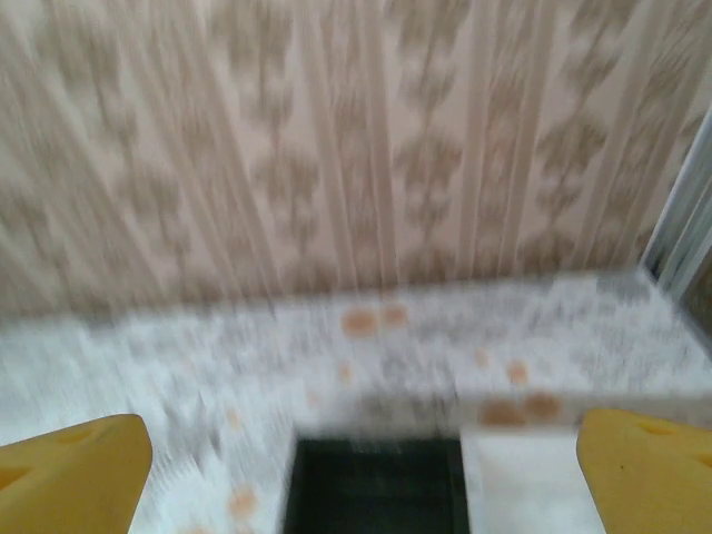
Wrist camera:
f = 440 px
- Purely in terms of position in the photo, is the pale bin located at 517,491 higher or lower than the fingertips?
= lower
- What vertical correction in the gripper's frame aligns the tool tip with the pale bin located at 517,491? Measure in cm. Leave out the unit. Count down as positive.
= 24.0
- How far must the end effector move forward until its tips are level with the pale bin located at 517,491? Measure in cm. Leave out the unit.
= 16.8
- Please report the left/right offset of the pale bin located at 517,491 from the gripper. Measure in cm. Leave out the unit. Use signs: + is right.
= 12.8
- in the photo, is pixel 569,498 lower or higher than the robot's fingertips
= lower
